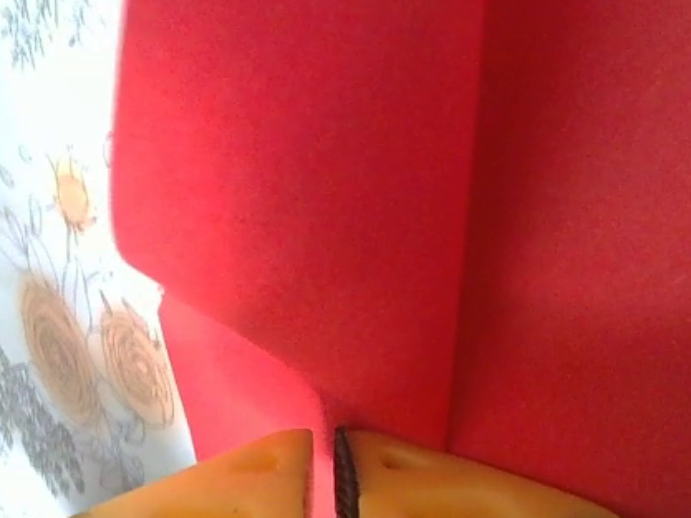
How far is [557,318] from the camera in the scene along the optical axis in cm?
6.5

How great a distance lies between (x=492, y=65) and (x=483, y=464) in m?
0.046

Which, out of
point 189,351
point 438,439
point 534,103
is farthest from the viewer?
point 189,351

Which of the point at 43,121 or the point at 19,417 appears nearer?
the point at 43,121

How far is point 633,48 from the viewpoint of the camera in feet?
0.173

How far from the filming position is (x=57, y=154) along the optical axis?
0.130 metres

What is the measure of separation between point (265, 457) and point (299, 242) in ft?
0.089

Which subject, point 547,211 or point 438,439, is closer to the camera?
point 547,211

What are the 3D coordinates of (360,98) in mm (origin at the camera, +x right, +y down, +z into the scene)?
(2, -17, 67)

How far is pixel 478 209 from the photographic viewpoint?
0.068m

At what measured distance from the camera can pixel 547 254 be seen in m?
0.064

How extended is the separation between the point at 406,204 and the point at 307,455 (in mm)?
34

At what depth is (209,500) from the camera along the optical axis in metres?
0.072

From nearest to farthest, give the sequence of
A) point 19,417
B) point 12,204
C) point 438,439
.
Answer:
1. point 438,439
2. point 12,204
3. point 19,417

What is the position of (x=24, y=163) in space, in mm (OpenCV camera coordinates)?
(-73, -22, 143)

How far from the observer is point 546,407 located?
7.0cm

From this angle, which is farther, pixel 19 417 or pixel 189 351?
pixel 19 417

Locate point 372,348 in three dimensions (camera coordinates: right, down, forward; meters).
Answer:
(0.003, 0.011, 0.081)

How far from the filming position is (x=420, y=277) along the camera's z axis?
74 millimetres

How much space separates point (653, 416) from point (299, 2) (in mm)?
53

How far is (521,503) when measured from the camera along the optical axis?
7.0cm

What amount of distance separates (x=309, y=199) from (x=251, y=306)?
2.1 cm

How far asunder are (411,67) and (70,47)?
3.06 inches
